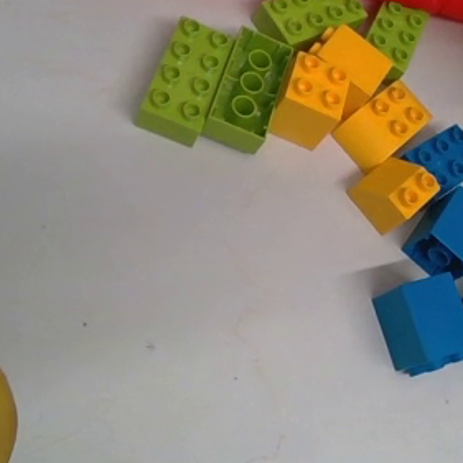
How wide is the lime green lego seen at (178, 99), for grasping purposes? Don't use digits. One inch
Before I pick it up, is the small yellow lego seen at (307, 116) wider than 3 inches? Nope
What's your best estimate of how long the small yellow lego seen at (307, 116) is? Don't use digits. Two inches
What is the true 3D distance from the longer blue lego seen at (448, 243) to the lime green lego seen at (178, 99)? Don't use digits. Six inches
